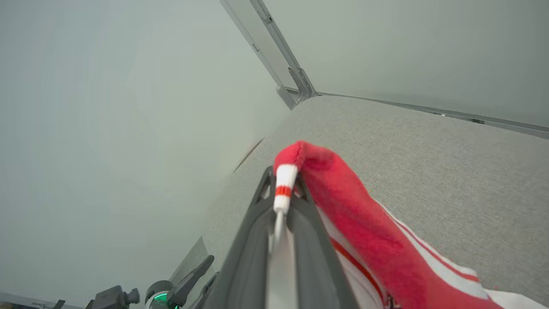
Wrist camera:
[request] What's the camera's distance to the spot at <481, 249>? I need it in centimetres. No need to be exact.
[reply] 23
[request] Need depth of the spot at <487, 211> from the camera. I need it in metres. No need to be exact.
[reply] 0.25
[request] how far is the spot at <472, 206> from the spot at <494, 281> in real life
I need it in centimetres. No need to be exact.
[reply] 9
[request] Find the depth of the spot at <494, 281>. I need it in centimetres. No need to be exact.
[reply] 21
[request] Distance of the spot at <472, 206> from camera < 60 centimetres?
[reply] Yes
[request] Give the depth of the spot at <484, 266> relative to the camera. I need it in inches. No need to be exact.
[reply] 9
